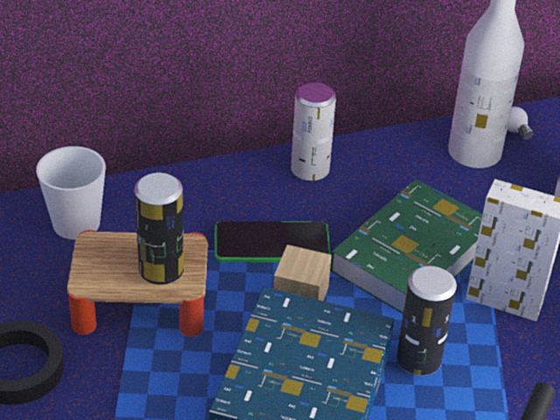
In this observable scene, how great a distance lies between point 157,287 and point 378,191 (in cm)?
38.5

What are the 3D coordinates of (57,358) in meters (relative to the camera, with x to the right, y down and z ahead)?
(-0.253, 0.169, 1.382)

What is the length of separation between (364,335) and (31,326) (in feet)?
1.273

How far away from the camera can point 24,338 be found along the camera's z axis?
1.421 meters

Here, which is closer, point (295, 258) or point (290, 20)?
point (295, 258)

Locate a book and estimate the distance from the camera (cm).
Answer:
[408,242], 152.8 cm

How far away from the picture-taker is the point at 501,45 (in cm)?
157.3

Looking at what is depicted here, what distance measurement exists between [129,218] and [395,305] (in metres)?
0.372

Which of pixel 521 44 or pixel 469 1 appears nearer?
pixel 521 44

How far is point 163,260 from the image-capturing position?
4.551ft

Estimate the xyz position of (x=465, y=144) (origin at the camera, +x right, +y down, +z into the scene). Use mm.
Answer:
(258, -90, 1684)

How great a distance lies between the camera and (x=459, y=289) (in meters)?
1.520

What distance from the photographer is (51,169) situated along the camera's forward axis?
5.088 ft

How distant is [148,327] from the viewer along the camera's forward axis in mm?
1451

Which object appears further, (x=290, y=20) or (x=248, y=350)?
(x=290, y=20)

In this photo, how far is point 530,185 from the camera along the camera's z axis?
1.678 m

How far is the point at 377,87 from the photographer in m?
1.912

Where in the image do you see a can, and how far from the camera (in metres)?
(312,131), 1.604 metres

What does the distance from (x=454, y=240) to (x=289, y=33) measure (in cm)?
44.3
